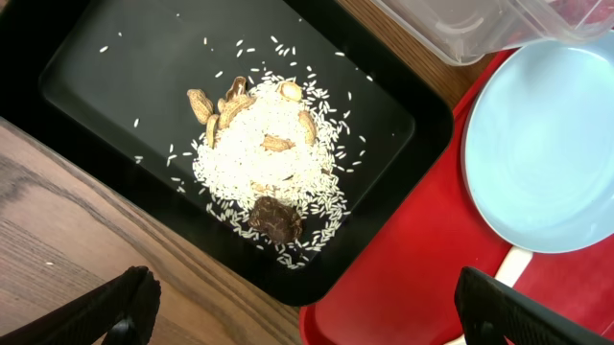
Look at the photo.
What is the separation between the fingertips and the black tray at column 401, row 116? Answer: ~7.6 inches.
